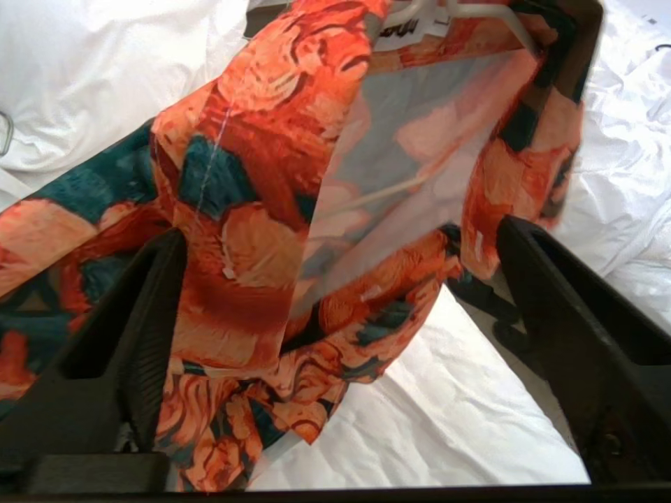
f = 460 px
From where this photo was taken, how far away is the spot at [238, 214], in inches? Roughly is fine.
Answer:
5 in
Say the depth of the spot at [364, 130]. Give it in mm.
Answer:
189 mm
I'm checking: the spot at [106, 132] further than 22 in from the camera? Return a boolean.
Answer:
true
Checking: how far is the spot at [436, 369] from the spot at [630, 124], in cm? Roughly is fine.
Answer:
79 cm
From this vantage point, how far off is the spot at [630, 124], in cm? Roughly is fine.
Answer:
111 cm
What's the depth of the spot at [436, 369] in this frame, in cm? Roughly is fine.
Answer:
77 cm
